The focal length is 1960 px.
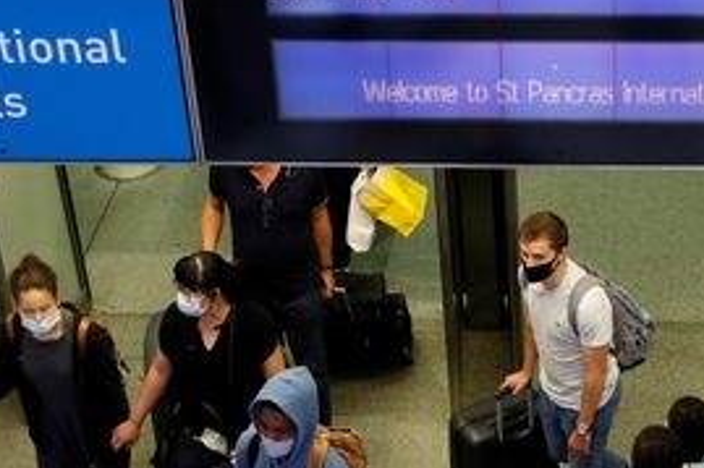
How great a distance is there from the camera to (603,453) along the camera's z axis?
7649mm

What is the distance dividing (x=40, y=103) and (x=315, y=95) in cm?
74

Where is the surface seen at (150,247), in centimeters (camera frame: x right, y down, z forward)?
(-106, 7, 1048)

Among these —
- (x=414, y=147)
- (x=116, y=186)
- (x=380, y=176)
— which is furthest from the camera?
(x=116, y=186)

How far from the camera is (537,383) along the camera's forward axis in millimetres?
7661

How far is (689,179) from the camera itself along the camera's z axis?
10.6m

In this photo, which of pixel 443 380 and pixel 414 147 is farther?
pixel 443 380

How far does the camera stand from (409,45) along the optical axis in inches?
203

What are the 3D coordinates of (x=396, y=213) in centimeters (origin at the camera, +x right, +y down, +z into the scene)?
(20, -9, 884)

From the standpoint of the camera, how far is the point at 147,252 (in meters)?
10.4

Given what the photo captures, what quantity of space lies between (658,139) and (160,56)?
1337 millimetres

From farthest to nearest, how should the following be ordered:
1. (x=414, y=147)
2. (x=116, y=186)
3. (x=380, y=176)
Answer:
1. (x=116, y=186)
2. (x=380, y=176)
3. (x=414, y=147)

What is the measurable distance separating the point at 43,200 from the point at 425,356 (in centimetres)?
203

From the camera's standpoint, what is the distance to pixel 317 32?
5195 mm

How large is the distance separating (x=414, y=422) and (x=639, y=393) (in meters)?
1.05

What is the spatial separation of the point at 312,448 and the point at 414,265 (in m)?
3.82

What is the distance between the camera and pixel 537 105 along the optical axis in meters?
5.14

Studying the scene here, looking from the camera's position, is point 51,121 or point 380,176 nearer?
point 51,121

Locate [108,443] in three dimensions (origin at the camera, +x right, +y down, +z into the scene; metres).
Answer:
(-0.94, 0.82, 7.69)

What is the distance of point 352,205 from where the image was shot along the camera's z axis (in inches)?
349

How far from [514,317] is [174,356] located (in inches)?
69.3

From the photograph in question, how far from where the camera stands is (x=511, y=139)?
17.0ft

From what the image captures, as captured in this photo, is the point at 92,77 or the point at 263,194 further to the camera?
the point at 263,194
